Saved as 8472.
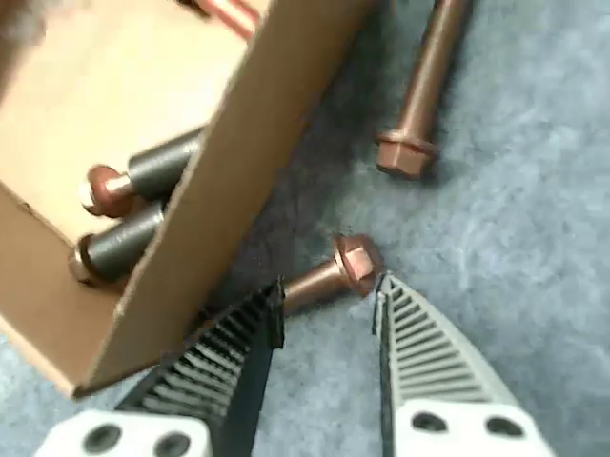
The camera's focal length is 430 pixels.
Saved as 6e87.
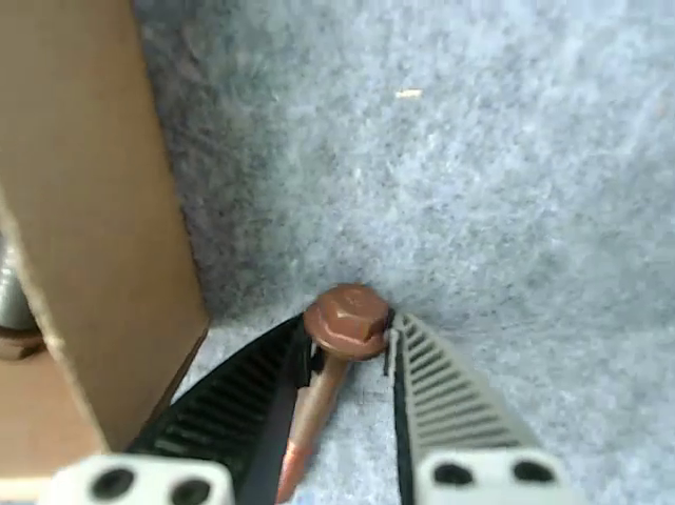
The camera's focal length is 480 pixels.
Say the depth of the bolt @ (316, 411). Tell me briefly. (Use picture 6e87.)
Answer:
Close to 12.5 cm.
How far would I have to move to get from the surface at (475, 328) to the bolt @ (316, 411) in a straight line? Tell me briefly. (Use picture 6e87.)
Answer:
Somewhere around 4.7 cm.
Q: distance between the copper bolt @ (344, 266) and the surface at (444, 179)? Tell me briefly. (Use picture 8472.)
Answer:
It's about 4.1 cm.
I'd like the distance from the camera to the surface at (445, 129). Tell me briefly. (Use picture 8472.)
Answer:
I'd estimate 13.3 cm.
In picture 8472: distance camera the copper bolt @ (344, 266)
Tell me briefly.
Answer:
Around 13.1 cm.
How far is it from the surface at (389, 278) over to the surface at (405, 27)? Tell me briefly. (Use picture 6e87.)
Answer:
My estimate is 5.4 cm.
